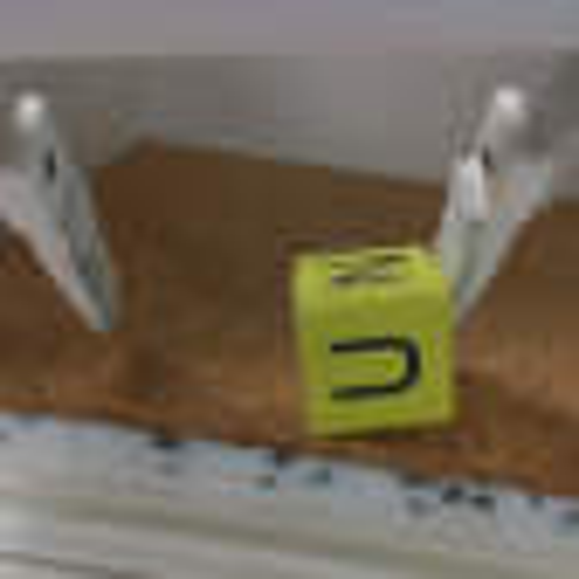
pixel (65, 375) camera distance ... 18.5 centimeters
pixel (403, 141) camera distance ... 43.3 centimeters
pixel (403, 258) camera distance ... 17.6 centimeters
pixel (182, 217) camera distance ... 31.1 centimeters
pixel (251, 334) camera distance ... 21.7 centimeters
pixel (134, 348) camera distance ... 20.1 centimeters
